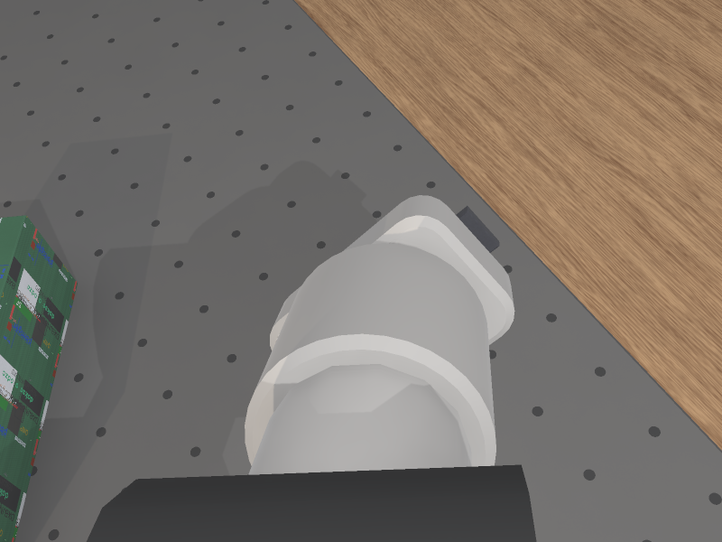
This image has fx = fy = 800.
**The spot at pixel (218, 451) vs the spot at pixel (356, 375): is the first one nearer the camera?**
no

**Given the spot at pixel (298, 400) and the spot at pixel (31, 273), return the one farther from the camera.**
The spot at pixel (31, 273) is further.

**what depth is the spot at pixel (11, 504) at**
Around 410 mm.

**how far away is the spot at pixel (541, 33) from the camera in this shot**
Looks like 1523 mm.

**Taking depth into account, what's the distance between the spot at pixel (356, 375) and the spot at pixel (11, 504)?**
I'd say 286 mm.

**Less than 800 mm between the lens and the spot at pixel (329, 212)?**
yes

